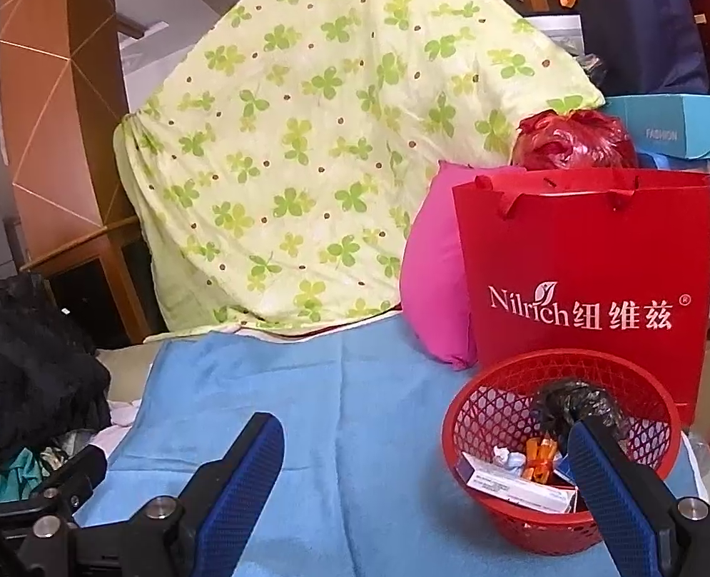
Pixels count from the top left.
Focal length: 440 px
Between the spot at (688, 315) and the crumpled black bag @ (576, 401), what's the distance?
186 mm
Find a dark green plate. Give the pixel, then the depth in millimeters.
Dark green plate not found
